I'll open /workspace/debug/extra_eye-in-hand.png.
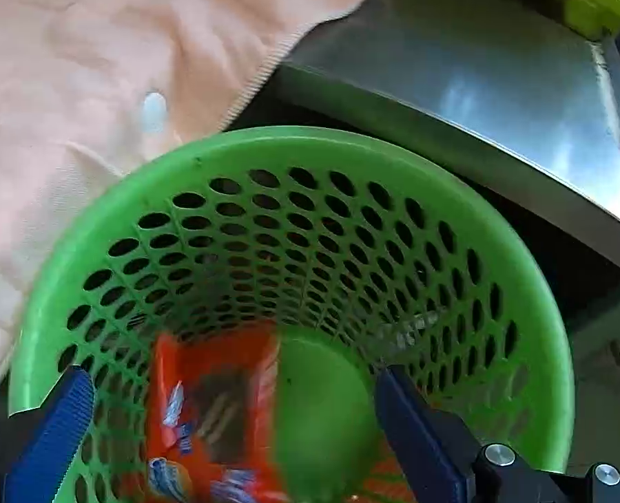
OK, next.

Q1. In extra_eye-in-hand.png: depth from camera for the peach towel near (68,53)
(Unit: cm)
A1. 20.8 cm

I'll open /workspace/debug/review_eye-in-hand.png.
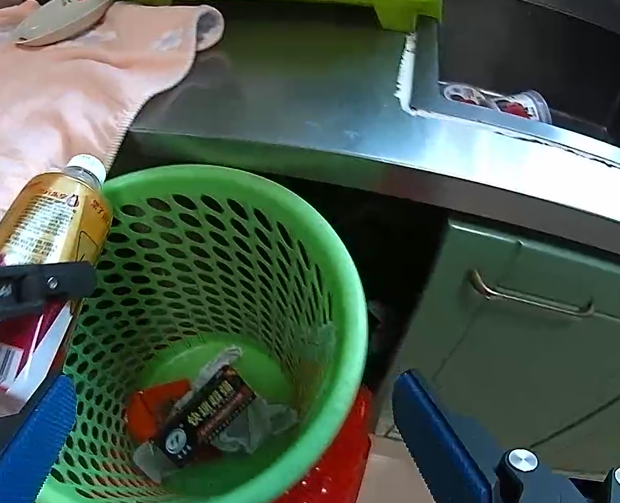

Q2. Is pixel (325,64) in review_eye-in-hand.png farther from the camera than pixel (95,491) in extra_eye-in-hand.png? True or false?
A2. True

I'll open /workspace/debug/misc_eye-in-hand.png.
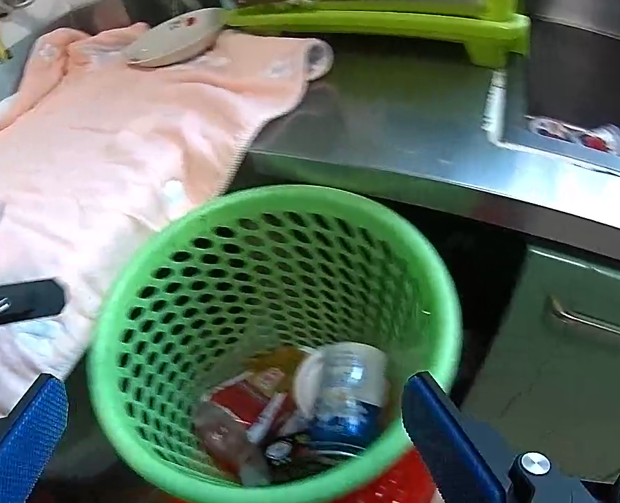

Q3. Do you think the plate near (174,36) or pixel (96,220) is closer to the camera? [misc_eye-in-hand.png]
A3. Pixel (96,220)

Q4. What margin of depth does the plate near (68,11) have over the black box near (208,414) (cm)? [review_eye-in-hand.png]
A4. 14.5 cm

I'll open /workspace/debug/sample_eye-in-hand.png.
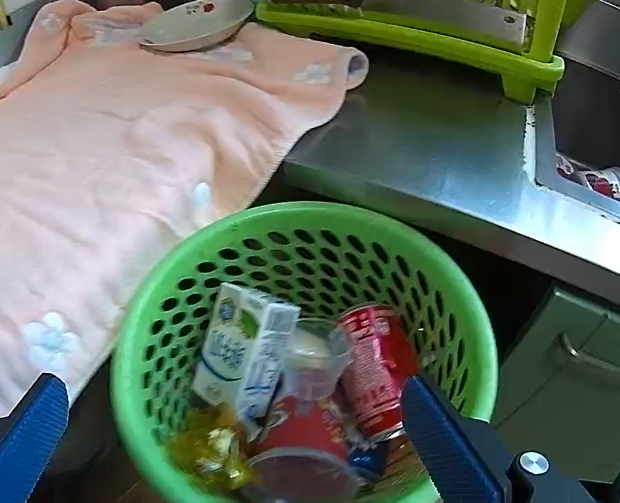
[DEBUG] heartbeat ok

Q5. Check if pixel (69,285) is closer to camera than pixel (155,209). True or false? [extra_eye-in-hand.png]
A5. True

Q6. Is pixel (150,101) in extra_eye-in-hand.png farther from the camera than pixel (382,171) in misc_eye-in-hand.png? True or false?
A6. False

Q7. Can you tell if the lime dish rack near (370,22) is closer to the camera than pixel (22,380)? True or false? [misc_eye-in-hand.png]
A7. False

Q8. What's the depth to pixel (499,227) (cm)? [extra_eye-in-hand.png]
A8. 21.5 cm

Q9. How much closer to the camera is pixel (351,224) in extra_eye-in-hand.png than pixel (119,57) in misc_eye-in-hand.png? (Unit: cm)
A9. 37.6 cm

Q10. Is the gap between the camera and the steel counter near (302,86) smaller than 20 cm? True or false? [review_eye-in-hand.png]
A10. False

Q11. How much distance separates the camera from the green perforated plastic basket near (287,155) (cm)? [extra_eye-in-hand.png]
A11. 23.7 cm

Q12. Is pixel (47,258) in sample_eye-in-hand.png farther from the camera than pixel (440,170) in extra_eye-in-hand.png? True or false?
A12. True

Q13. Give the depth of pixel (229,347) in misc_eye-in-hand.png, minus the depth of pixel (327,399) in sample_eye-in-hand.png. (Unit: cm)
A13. 13.0 cm

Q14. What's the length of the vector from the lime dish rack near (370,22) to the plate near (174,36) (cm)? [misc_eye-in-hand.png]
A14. 36.6 cm

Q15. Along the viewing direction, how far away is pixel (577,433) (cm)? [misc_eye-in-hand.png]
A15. 46.3 cm

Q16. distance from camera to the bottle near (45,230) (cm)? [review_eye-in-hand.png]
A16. 19.6 cm

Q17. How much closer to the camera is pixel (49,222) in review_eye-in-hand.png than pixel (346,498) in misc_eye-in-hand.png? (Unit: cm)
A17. 21.7 cm

